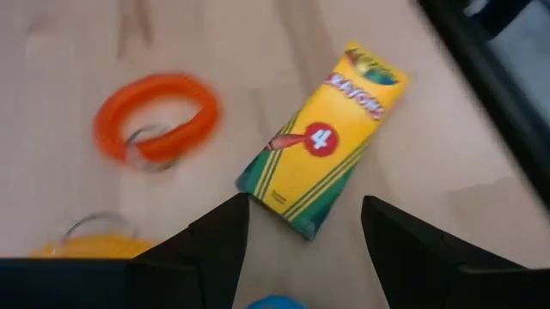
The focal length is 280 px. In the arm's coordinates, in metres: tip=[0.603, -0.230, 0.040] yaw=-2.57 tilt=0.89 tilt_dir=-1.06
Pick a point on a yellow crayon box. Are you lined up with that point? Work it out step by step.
Yellow crayon box: pixel (322, 141)
Where the gripper would land if lowered straight down: (303, 205)
Offset right in the picture ~ 0.009 m
Offset up in the picture ~ 0.026 m
Picture right, in the arm's axes = (cos(yaw), sin(yaw)) = (cos(-2.57), sin(-2.57)) = (-0.841, -0.541)
Picture up, in the arm's axes = (-sin(yaw), cos(yaw)) = (0.541, -0.841)
Move = offset right * picture right + offset up * picture up = 0.009 * (-0.841, -0.541) + 0.026 * (0.541, -0.841) = (0.006, -0.027) m
Goal = tip + move = (0.603, -0.230) + (0.006, -0.027) = (0.609, -0.257) m
Length of the move = sqrt(0.006**2 + (-0.027)**2) = 0.028 m
Lined up (within 0.02 m)? 0.028 >= 0.02, so no
